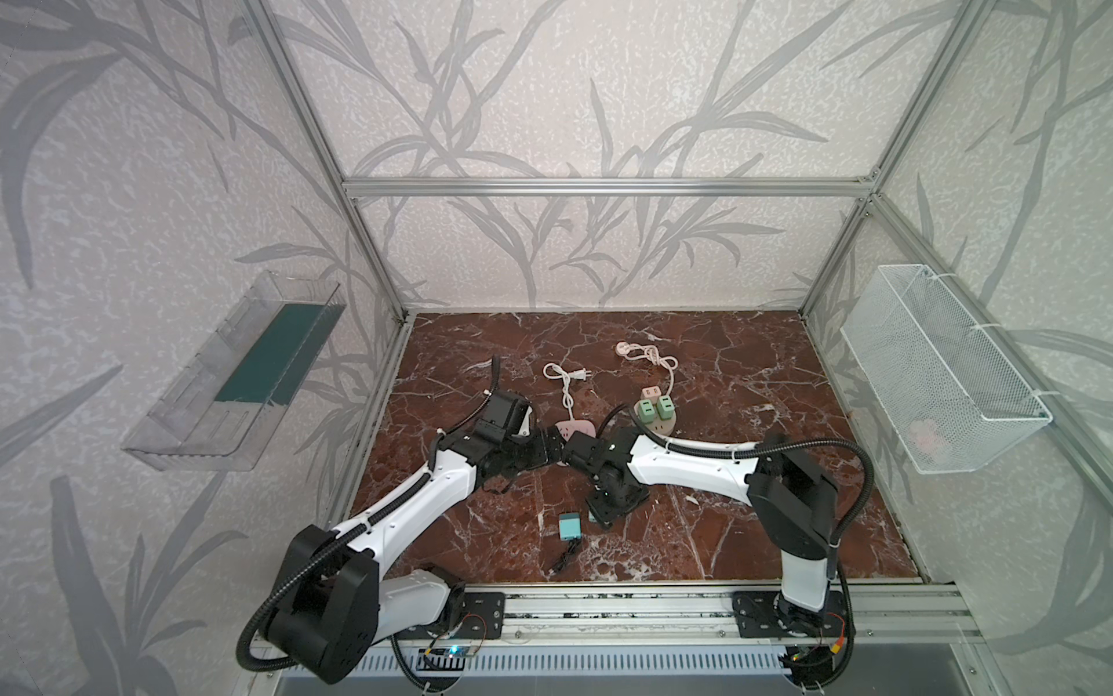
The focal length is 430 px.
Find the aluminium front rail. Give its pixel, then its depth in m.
(892, 614), 0.769 m
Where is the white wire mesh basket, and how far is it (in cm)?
(963, 417), 62.5 cm
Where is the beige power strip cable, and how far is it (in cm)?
(629, 350), 112.6 cm
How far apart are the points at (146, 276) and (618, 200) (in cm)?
84.2
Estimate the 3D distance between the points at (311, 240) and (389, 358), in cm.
38.6
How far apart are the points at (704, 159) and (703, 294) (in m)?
0.41
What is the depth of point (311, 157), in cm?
88.4
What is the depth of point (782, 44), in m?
0.78
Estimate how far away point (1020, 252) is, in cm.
67.2
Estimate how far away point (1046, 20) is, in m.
0.63
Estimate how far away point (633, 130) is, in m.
0.90
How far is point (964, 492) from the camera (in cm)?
77.2
